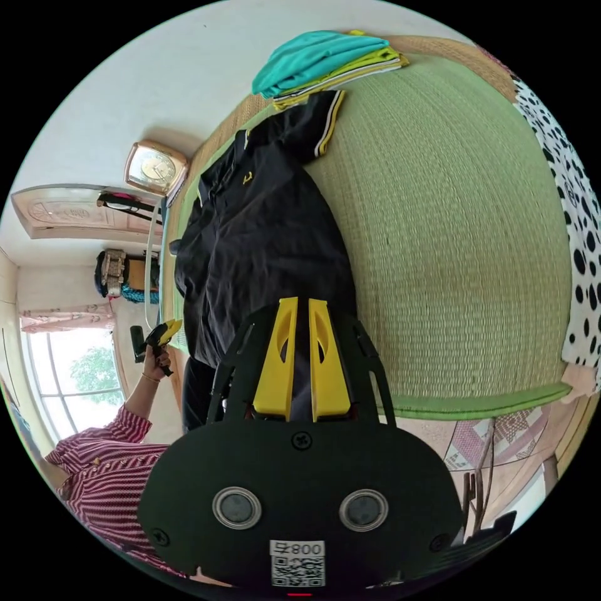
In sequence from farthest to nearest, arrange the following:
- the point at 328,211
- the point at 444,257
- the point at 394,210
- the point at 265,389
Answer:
the point at 328,211
the point at 394,210
the point at 444,257
the point at 265,389

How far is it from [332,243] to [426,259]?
3.97 inches

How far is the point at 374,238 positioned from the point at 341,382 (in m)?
0.17

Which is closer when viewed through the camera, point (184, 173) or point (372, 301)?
point (372, 301)

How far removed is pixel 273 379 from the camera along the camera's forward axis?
0.226 feet

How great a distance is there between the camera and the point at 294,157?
22.1 centimetres

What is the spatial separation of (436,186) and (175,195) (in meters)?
1.09

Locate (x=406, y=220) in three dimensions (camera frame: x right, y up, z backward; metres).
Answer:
(0.111, 0.090, -0.155)

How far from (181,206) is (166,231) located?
27.8 cm

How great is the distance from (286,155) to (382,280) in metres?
0.25

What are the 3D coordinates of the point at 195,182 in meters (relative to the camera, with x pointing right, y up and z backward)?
(-0.427, 0.491, -0.519)

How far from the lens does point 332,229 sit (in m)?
0.19

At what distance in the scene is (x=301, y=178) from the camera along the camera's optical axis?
209mm

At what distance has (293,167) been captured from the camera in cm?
21.4

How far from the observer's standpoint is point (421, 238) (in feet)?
0.48

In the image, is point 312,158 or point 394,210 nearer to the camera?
point 394,210

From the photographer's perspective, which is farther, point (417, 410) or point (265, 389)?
point (417, 410)

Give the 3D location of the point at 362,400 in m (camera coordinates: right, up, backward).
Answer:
(0.024, -0.038, -0.061)

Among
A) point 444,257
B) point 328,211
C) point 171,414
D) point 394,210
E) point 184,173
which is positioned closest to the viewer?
point 444,257

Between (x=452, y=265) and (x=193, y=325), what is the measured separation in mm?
560

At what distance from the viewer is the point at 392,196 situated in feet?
0.53

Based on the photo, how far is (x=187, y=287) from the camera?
44.5 centimetres

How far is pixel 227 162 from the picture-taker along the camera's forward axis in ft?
1.15
